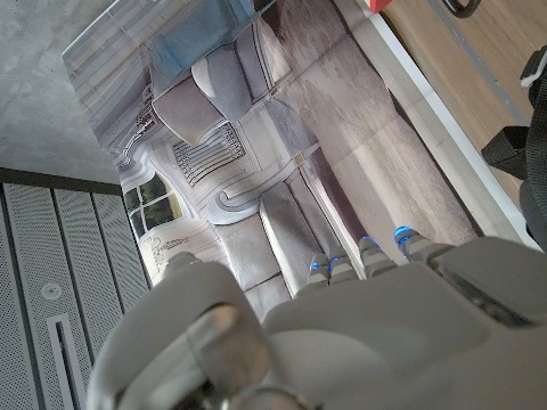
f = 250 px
Does the spot at 166,132 appear closer to the camera than the spot at 87,331 in this picture?
=> Yes
How far is the point at 537,65 from where the picture was taken? No need to be exact.
=> 0.20 metres
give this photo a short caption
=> a grey robot hand hovers over a big printed picture of a room interior.
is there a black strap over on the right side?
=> yes, there is
I'd like the distance from the camera to the spot at 248,270. No need to be exact.
=> 0.68 metres
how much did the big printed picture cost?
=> i can't tell what it cost just from the photo.
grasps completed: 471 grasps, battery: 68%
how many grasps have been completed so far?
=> 471 grasps
